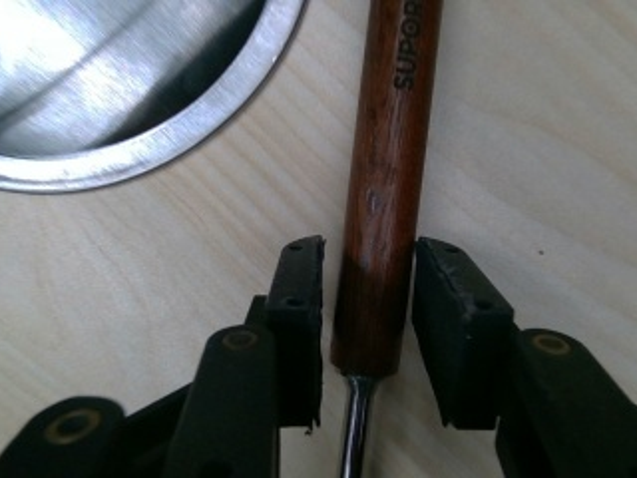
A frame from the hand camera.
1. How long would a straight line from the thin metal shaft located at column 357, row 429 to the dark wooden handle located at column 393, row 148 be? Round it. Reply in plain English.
Best guess: 2 in.
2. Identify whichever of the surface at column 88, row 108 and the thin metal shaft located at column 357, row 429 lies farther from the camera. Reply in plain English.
the surface at column 88, row 108
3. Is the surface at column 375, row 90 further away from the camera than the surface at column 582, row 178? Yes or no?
No.
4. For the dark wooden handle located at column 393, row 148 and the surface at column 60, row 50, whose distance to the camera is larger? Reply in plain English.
The surface at column 60, row 50 is more distant.
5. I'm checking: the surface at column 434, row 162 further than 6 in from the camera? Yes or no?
No.
